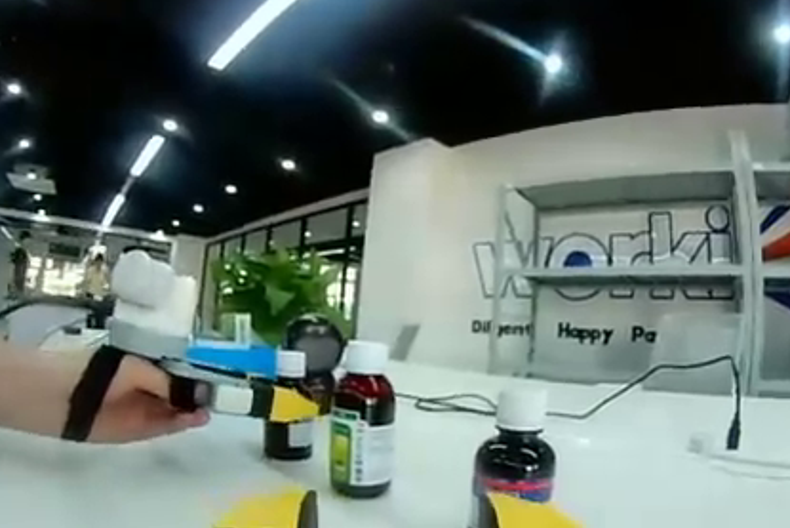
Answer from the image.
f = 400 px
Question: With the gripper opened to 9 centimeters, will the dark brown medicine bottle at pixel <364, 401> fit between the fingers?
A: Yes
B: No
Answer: A

